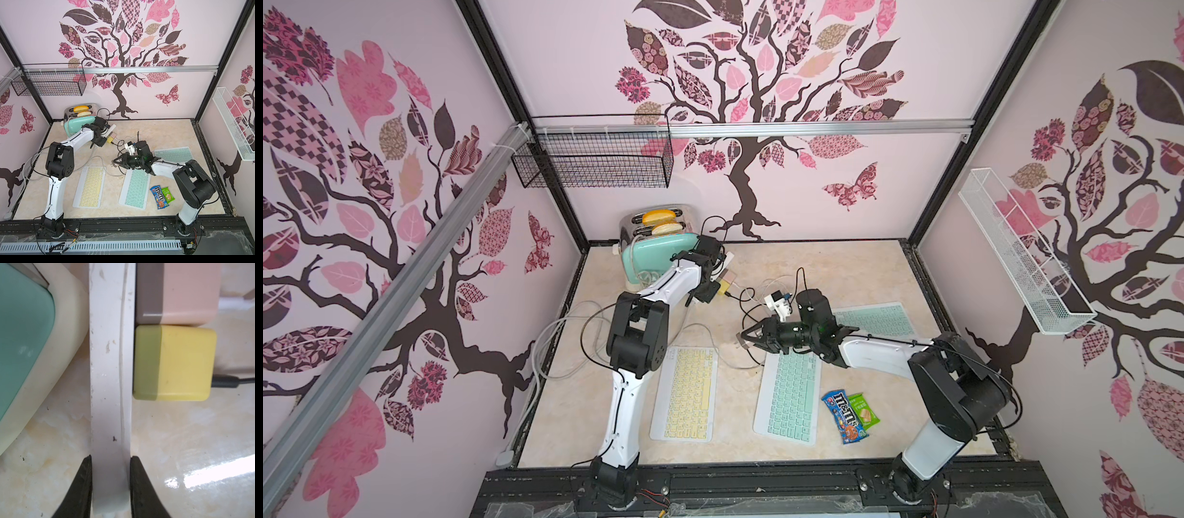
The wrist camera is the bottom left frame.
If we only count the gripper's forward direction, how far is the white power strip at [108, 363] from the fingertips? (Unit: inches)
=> 0.3 in
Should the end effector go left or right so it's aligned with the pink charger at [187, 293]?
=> right
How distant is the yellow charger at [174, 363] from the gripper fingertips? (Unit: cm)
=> 7.3 cm
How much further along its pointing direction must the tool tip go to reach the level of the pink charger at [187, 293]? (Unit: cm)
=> 2.4 cm
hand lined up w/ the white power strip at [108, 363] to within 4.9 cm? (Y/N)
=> N
